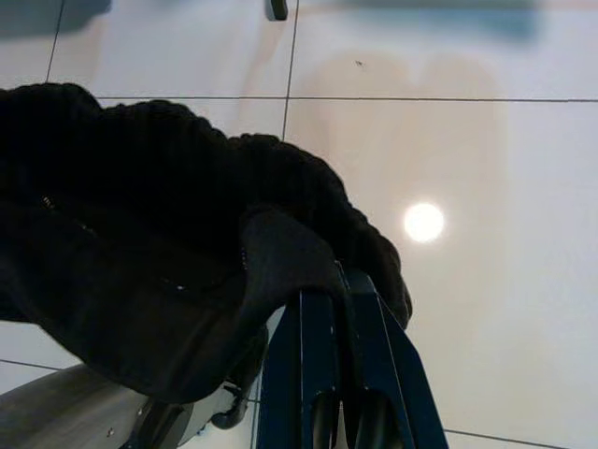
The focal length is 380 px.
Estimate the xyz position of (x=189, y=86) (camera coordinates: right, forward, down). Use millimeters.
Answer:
(-238, 826, -294)

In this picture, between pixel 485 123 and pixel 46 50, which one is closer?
pixel 485 123

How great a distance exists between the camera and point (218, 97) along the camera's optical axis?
0.808m

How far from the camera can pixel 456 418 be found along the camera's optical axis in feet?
2.062

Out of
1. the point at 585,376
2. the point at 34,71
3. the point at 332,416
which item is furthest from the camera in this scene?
the point at 34,71

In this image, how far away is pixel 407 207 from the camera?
0.710 meters

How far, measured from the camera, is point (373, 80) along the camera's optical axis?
757mm

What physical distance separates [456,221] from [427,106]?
231mm

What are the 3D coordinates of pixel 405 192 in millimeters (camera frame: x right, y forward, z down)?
(205, 715, -54)

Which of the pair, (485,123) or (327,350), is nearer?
(327,350)

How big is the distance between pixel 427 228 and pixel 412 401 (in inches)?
26.28

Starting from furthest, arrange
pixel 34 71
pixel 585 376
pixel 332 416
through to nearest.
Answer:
pixel 34 71 → pixel 585 376 → pixel 332 416

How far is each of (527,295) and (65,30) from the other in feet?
3.793

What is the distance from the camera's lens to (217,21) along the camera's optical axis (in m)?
0.839

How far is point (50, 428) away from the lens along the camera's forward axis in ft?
0.750

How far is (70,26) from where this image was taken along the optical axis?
913mm

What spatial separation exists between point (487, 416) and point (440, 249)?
285mm

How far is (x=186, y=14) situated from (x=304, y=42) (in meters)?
0.291

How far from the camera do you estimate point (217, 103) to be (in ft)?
2.643

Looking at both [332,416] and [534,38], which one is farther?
[534,38]

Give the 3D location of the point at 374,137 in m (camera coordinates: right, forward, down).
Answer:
(0.150, 0.741, -0.163)

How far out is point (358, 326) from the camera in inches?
2.98

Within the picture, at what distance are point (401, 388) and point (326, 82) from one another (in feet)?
2.533
